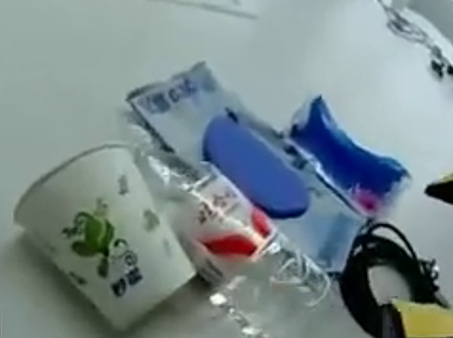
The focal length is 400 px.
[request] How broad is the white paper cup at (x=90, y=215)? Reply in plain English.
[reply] Probably around 8.0 cm.
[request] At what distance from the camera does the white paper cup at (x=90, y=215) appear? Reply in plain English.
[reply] Maybe 18.4 cm.
